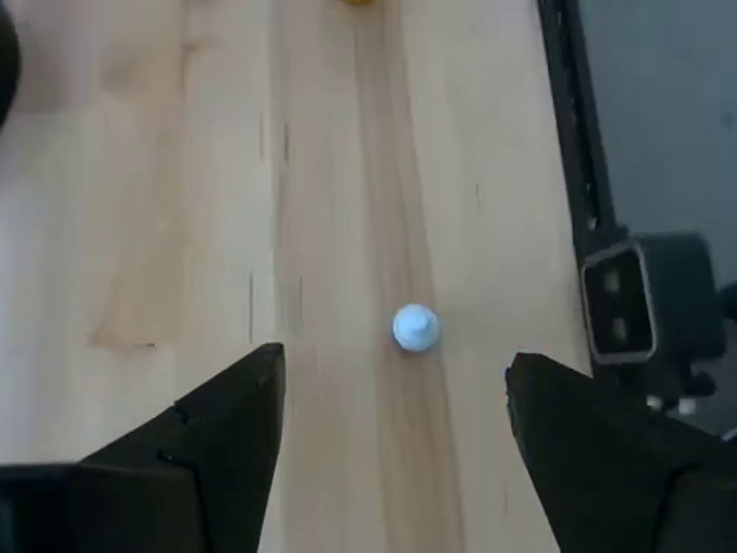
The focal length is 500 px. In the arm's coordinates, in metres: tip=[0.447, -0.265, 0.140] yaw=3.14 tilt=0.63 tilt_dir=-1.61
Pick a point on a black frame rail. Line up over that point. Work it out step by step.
Black frame rail: at (570, 125)
Spot straight below the gripper: (373, 397)
Gap right in the image ≈ 0.098 m
Gap up in the image ≈ 0.128 m
Image right, in the arm's axes = (cos(yaw), sin(yaw)) = (cos(3.14), sin(3.14)) = (-1.000, 0.002)
Image up, in the arm's axes = (-sin(yaw), cos(yaw)) = (-0.002, -1.000)
Move = gap right × image right + gap up × image up = 0.098 × (-1.000, 0.002) + 0.128 × (-0.002, -1.000) = (-0.098, -0.128) m
New position = tip + move = (0.447, -0.265) + (-0.098, -0.128) = (0.349, -0.393) m
Length of the move = √((-0.098)² + (-0.128)²) = 0.161 m
Lined up already (within 0.02 m)? 0.161 ≥ 0.02, so no
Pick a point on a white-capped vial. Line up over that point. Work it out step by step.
White-capped vial: at (415, 326)
Spot straight below the gripper: (373, 397)
Gap right in the image ≈ 0.014 m
Gap up in the image ≈ 0.024 m
Image right, in the arm's axes = (cos(yaw), sin(yaw)) = (cos(3.14), sin(3.14)) = (-1.000, 0.002)
Image up, in the arm's axes = (-sin(yaw), cos(yaw)) = (-0.002, -1.000)
Move = gap right × image right + gap up × image up = 0.014 × (-1.000, 0.002) + 0.024 × (-0.002, -1.000) = (-0.014, -0.024) m
New position = tip + move = (0.447, -0.265) + (-0.014, -0.024) = (0.433, -0.289) m
Length of the move = √((-0.014)² + (-0.024)²) = 0.028 m
Lined up already (within 0.02 m)? 0.028 ≥ 0.02, so no
